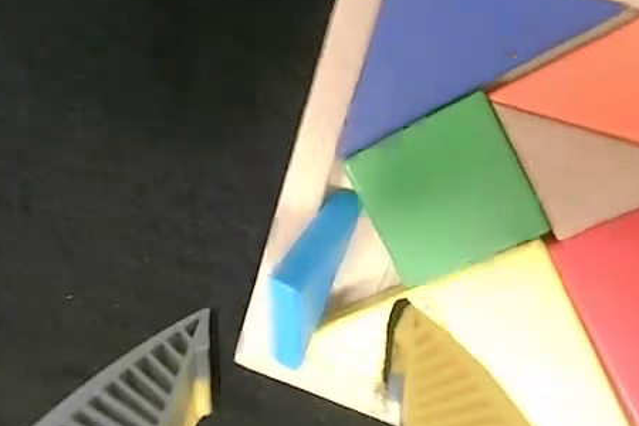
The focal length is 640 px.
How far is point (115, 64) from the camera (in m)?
0.165
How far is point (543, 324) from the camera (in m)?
0.151
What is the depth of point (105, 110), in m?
0.169
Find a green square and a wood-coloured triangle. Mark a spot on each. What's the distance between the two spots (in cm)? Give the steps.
Green square: at (448, 188), depth ~ 14.9 cm
Wood-coloured triangle: at (587, 171), depth ~ 14.1 cm
Gap across the image ~ 2.8 cm
Depth gap = 14.9 - 14.1 = 0.8 cm
Total distance = sqrt(gap across the image**2 + depth gap**2) = sqrt(2.8**2 + 0.8**2) = 2.9 cm
